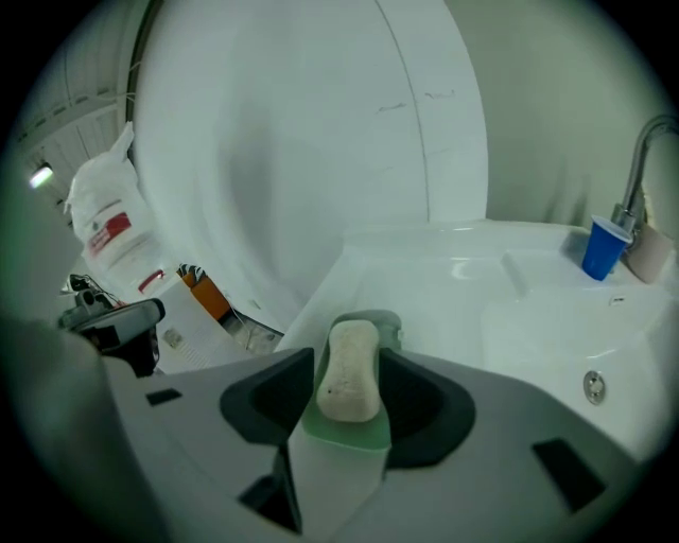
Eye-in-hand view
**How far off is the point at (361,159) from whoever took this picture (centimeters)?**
24.2 cm.

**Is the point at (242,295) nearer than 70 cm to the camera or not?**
No.

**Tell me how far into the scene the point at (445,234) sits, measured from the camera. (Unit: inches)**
9.2 in.

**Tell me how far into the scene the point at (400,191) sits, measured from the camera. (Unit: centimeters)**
24.5 cm.

